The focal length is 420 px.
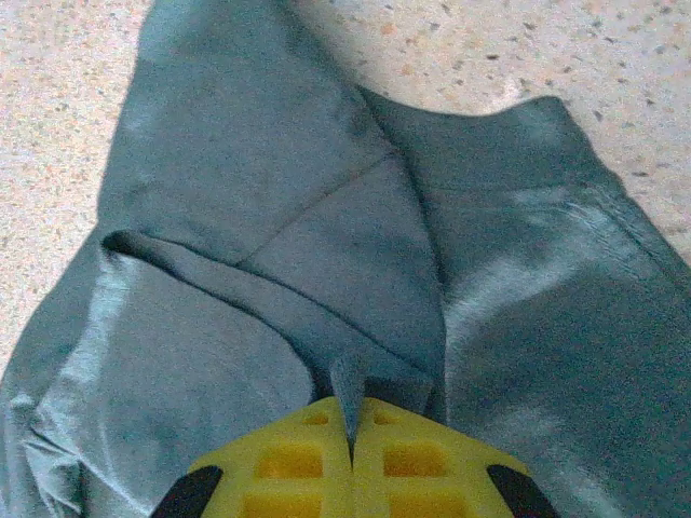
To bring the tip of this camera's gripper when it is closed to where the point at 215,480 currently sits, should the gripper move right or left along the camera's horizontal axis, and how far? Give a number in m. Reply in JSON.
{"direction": "left", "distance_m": 0.020}

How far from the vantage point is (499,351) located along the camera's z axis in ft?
0.436

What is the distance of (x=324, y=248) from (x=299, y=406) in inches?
2.28

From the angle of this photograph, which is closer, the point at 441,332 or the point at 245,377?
the point at 441,332

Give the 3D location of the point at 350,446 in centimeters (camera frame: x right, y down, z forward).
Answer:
(0.1, 3.0, 7.0)

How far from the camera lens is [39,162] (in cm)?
24.6

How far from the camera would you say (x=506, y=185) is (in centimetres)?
13.0

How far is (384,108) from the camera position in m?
0.147

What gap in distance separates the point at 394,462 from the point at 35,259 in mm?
268

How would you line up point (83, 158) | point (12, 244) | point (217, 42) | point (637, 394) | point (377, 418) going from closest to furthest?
point (377, 418) → point (637, 394) → point (217, 42) → point (83, 158) → point (12, 244)

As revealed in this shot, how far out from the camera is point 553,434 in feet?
0.410

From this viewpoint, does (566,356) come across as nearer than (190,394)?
Yes

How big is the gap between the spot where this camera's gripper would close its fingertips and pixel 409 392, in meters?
0.046

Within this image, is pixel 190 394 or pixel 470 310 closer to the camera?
pixel 470 310

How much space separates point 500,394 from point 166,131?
0.158 meters

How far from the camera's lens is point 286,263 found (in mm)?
159

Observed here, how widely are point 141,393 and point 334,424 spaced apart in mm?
134

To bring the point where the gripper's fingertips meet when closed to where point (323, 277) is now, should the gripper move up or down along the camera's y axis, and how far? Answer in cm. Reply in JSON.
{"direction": "up", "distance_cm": 2.9}

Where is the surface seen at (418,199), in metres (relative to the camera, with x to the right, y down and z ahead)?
(0.024, -0.022, 0.142)

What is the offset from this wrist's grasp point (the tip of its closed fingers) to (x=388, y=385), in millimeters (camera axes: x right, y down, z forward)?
(12, 4, 41)

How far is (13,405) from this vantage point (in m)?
0.215

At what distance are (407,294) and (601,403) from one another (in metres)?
0.064

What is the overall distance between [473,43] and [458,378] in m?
0.108

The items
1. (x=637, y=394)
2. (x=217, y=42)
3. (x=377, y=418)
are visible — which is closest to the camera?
(x=377, y=418)

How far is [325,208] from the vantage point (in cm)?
15.2

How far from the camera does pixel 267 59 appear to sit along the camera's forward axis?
15.2 centimetres

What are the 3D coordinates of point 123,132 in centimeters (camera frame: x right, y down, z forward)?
(-9.5, -5.6, 17.9)
